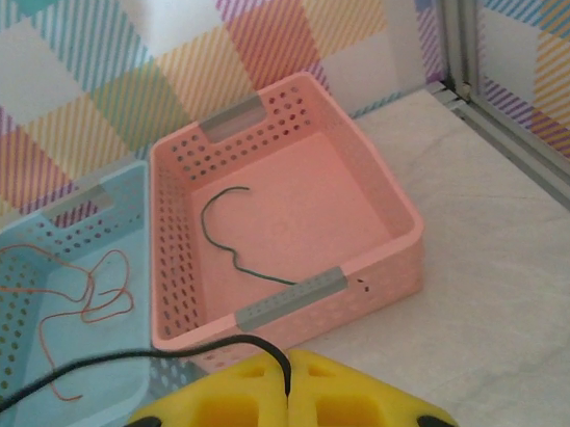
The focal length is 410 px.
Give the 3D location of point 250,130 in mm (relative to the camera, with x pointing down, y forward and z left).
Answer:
(-102, 504, 43)

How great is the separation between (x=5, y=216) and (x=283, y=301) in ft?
1.481

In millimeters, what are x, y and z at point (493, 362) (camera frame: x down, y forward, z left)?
(102, 279, -143)

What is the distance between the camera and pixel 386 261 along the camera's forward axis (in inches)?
10.85

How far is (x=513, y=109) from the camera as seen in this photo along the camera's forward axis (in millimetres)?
483

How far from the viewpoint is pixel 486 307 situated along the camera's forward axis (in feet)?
1.003

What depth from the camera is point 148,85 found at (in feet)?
1.544

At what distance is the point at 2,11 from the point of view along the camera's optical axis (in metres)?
0.394

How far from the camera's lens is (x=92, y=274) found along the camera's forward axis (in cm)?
49.0

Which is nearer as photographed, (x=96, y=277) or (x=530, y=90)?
(x=530, y=90)

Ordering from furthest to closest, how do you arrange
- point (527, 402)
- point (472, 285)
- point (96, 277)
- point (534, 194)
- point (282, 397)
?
point (96, 277)
point (534, 194)
point (472, 285)
point (527, 402)
point (282, 397)

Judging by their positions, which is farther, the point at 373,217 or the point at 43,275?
the point at 43,275

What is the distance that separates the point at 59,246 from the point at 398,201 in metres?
0.418

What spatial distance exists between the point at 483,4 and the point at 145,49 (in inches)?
14.89

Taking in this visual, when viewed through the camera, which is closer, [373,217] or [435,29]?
[373,217]

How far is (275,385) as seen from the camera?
0.238 feet

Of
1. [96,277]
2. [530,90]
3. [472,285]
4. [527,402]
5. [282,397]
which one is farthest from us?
[96,277]

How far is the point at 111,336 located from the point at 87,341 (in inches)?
1.22

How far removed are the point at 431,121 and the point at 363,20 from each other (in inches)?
5.64

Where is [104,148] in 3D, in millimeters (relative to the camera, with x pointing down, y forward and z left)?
(-81, 504, 224)

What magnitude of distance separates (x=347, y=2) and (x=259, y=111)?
15.8 centimetres

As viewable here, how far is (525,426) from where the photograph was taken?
0.248 m

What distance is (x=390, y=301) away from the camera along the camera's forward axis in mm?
328
